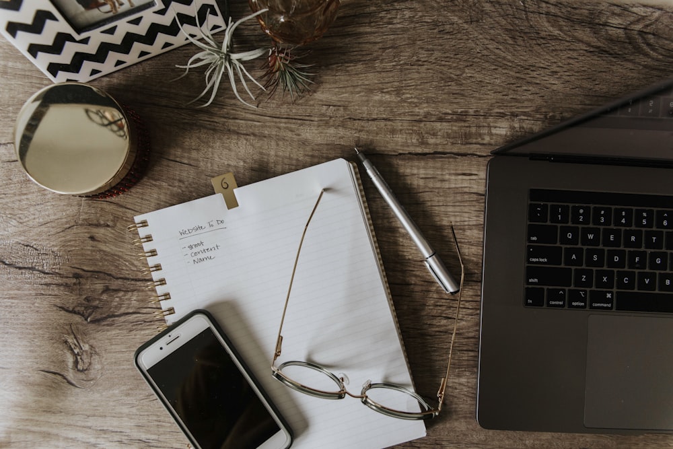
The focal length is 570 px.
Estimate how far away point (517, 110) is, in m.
0.49
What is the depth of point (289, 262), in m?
0.49
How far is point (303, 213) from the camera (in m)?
0.49
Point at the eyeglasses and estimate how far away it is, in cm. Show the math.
Location: (370, 392)
Endpoints: (279, 337), (443, 402)
Apparent size = sqrt((443 - 279)^2 + (402 - 337)^2) = 176 px
True size: about 15.2 cm
Distance = focal length * true size / apparent size = 570 * 15.2 / 176 = 49.2 cm
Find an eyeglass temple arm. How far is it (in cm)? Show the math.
Location: (455, 326)
Endpoints: (441, 409), (453, 225)
Apparent size = sqrt((453 - 441)^2 + (409 - 225)^2) = 184 px
True size: about 15.8 cm
Distance = focal length * true size / apparent size = 570 * 15.8 / 184 = 48.9 cm
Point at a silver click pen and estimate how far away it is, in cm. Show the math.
Location: (412, 230)
Endpoints: (355, 148), (455, 292)
Apparent size = sqrt((455 - 355)^2 + (292 - 148)^2) = 175 px
True size: about 14.6 cm
Distance = focal length * true size / apparent size = 570 * 14.6 / 175 = 47.6 cm
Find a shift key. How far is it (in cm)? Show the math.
Location: (548, 276)
Endpoints: (525, 274), (572, 277)
Apparent size = sqrt((572 - 525)^2 + (277 - 274)^2) = 47 px
True size: about 3.8 cm
Distance = focal length * true size / apparent size = 570 * 3.8 / 47 = 46.1 cm
